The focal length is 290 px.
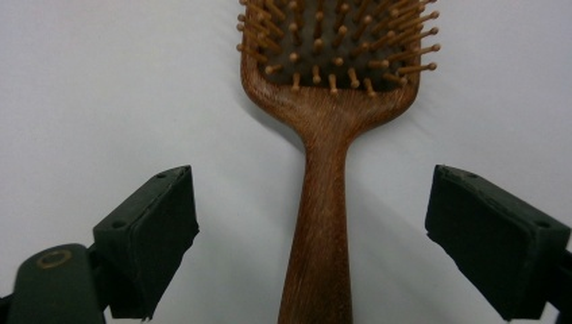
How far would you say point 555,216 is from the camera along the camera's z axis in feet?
0.45

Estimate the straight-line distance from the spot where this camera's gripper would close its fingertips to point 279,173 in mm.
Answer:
30

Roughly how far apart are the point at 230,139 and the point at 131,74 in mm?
62

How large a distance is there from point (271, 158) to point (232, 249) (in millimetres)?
46

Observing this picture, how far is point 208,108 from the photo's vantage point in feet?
0.48

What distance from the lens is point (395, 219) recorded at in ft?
0.45

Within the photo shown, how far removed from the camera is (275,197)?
13.8 centimetres

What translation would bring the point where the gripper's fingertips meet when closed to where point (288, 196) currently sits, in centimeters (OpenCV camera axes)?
(-0.7, 0.8, 2.6)

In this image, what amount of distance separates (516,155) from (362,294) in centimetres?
10.2

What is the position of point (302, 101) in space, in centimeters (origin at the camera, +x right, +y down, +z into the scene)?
(0.8, -2.7, 13.1)

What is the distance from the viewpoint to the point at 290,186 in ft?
0.46

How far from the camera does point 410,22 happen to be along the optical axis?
4.09 inches

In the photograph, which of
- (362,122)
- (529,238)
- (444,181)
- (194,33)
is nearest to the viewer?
(529,238)

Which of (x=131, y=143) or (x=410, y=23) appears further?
(x=131, y=143)

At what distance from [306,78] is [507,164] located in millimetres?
108

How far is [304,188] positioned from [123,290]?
0.252ft

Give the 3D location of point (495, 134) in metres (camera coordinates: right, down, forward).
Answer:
(0.106, -0.014, 0.145)

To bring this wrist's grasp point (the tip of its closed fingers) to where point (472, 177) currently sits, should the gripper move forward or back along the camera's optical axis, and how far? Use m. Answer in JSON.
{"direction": "back", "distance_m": 0.028}

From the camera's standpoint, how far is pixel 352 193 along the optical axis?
0.14 metres

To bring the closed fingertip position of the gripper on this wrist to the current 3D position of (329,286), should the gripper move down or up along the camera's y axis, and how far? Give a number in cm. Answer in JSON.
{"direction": "down", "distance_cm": 4.0}

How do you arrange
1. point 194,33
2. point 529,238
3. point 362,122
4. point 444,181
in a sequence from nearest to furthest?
point 529,238 → point 444,181 → point 362,122 → point 194,33

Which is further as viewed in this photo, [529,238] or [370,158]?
[370,158]

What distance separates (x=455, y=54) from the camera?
15.4 centimetres

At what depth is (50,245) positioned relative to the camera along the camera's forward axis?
133 mm

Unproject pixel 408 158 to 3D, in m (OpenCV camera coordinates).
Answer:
(0.060, -0.002, 0.142)

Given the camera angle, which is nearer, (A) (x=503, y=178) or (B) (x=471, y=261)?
(B) (x=471, y=261)

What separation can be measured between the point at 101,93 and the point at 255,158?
85 millimetres
